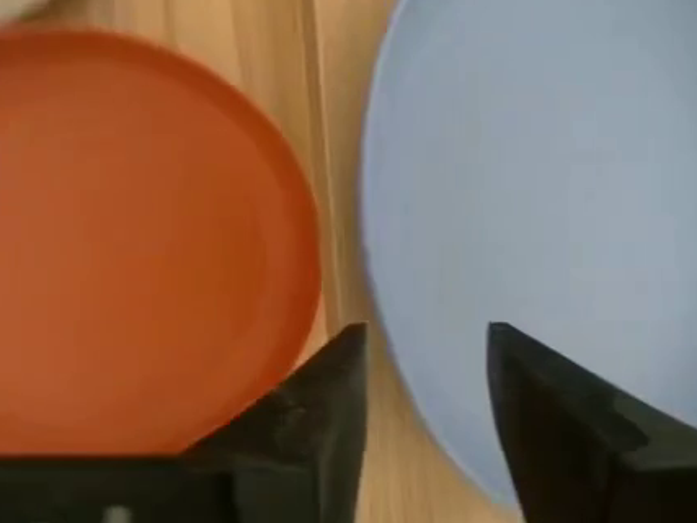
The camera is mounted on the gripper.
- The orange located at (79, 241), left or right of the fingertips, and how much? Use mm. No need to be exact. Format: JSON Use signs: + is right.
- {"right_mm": -150}
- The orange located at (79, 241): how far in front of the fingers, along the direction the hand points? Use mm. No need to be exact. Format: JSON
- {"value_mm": 128}
